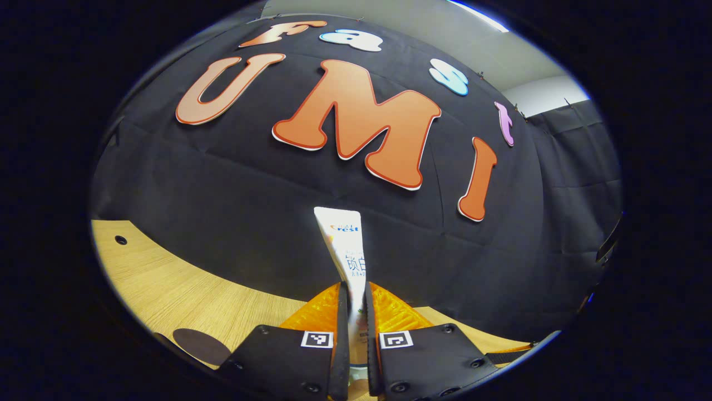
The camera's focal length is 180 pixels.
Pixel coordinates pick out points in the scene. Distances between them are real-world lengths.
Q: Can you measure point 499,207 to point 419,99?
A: ~57.4 centimeters
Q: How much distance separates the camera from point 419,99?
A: ~41.7 centimeters
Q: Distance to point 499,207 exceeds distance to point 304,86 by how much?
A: ~22.8 centimeters
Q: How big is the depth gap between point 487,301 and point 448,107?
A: ~16.2 centimeters
